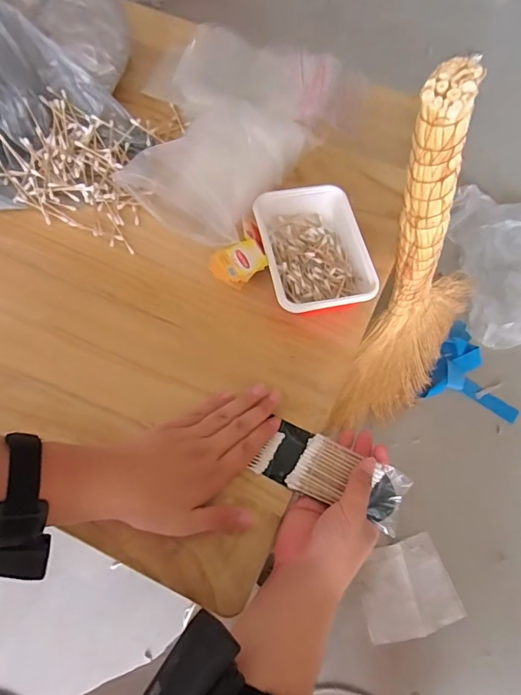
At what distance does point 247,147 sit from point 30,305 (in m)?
0.333

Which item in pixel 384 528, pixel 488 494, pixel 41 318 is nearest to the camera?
pixel 384 528

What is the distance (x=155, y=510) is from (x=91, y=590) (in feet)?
1.884

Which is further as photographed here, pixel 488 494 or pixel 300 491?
pixel 488 494

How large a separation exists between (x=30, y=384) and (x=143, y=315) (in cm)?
14.0

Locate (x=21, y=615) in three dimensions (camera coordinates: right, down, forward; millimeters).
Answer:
(-425, 479, 786)

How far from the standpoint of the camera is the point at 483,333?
1.071 meters

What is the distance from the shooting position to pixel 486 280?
3.710 ft

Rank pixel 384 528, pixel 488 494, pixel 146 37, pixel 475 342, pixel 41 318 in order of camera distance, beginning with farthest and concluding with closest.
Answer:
pixel 475 342, pixel 488 494, pixel 146 37, pixel 41 318, pixel 384 528

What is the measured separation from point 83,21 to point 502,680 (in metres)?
1.187

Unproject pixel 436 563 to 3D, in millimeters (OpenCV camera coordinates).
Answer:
(326, 404, 834)

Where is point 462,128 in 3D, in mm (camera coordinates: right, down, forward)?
(147, -158, 350)

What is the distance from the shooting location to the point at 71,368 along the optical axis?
0.497 m

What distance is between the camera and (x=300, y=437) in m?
0.466

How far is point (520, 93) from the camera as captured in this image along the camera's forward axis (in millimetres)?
1424

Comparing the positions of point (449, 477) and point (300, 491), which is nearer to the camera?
point (300, 491)

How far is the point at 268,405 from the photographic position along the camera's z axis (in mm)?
465

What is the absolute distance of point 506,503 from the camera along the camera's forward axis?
91.3 centimetres

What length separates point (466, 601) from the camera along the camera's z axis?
32.48 inches

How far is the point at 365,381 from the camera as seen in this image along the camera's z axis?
0.850 meters

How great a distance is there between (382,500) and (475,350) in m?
0.734

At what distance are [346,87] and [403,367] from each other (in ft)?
1.655

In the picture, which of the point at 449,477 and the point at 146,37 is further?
the point at 449,477
